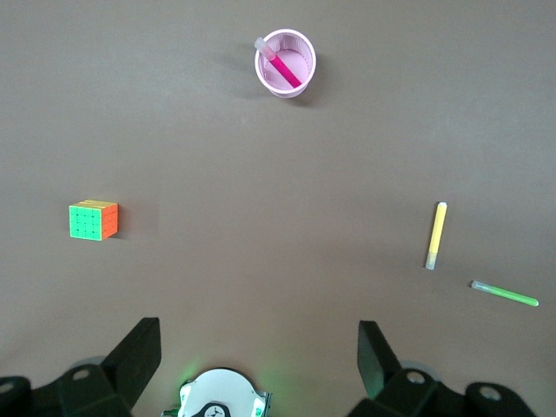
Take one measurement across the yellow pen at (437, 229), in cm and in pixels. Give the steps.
Physical span: about 13.5 cm
Endpoints: (429, 269), (443, 201)
Span in the image = sqrt((443 - 429)^2 + (269 - 201)^2) = 69 px
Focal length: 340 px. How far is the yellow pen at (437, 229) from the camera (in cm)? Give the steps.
Distance = focal length * physical span / span in the image = 340 * 13.5 / 69 = 66.5 cm
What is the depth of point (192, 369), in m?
0.733
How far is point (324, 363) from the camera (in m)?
0.715
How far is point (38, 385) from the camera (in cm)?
76.0
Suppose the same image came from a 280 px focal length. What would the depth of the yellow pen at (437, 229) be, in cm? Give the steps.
Distance = focal length * physical span / span in the image = 280 * 13.5 / 69 = 54.8 cm
